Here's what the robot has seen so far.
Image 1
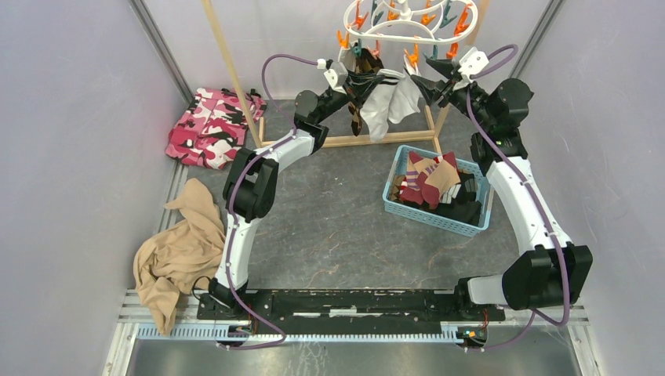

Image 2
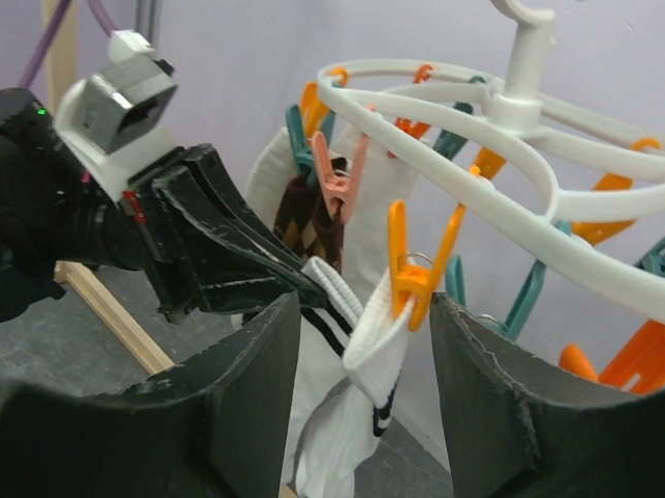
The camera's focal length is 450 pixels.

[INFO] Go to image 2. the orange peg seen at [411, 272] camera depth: 19.5 cm
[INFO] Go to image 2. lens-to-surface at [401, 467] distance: 57.5 cm
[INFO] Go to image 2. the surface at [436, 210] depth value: 53.9 cm
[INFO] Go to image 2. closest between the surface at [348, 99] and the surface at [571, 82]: the surface at [348, 99]
